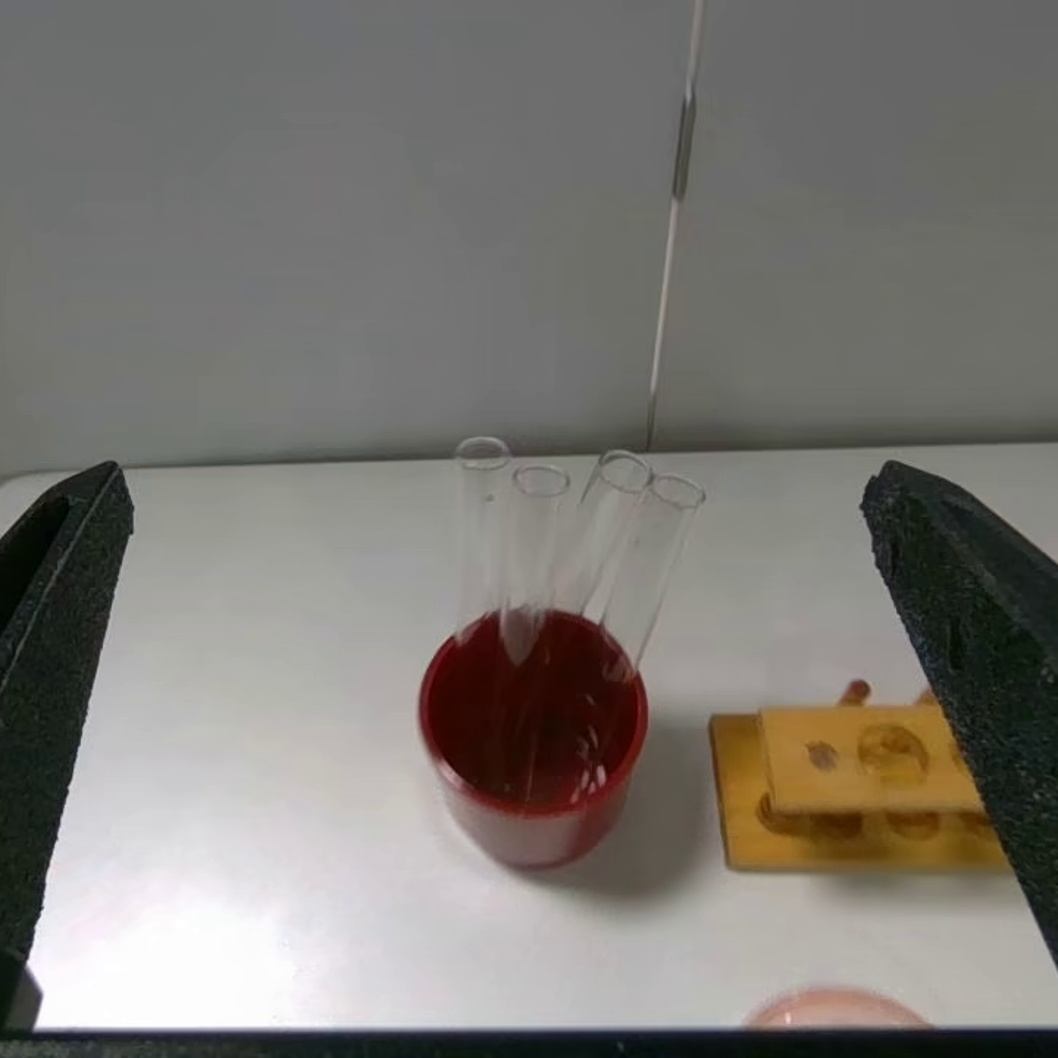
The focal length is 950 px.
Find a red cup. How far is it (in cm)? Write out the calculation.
Location: (534, 725)
Edges: (530, 651), (540, 867)
Size in pixels = √((540 - 530)² + (867 - 651)²) = 216 px
True size ≈ 8.6 cm
Distance = focal length × true size / size in pixels = 950 × 8.6 / 216 = 37.8 cm
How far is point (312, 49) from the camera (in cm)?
34.7
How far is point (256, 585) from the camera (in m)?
0.505
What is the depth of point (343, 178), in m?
0.393
